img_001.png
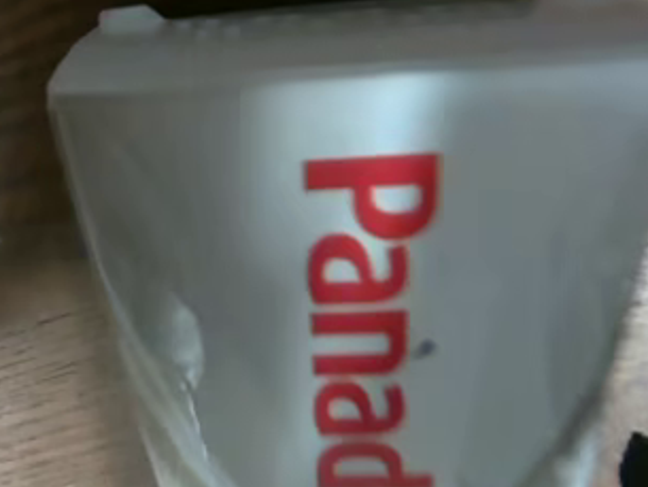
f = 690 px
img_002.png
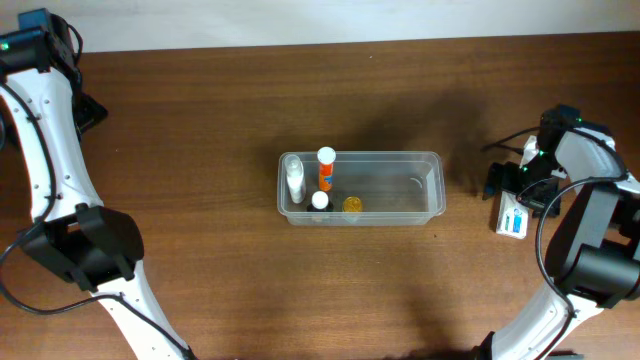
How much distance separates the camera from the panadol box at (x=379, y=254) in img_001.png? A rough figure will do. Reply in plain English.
From where the picture was taken, the panadol box at (x=379, y=254) in img_001.png is about 67 mm away.
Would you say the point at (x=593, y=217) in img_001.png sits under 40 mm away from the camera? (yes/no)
No.
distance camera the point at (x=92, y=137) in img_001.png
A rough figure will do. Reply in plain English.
The camera sees the point at (x=92, y=137) in img_001.png at a depth of 64 mm.
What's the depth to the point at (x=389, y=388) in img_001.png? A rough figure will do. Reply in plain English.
The point at (x=389, y=388) in img_001.png has a depth from the camera of 74 mm.
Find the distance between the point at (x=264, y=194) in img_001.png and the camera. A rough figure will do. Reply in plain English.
The camera depth at the point at (x=264, y=194) in img_001.png is 64 mm.
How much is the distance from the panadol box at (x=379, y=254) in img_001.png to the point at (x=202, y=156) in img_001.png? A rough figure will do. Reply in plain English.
The real-world distance between the panadol box at (x=379, y=254) in img_001.png and the point at (x=202, y=156) in img_001.png is approximately 19 mm.
